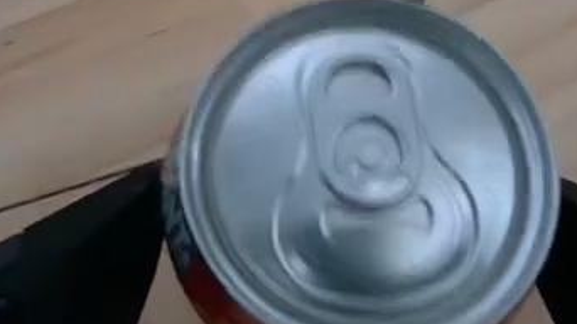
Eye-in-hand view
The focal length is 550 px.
1. How much must you move, and which ways, to put your fingers on the orange-red Fanta can at (368, 169)? No need to be exact. Spell it out.
right one millimetre; up eighteen millimetres; back twenty-five millimetres
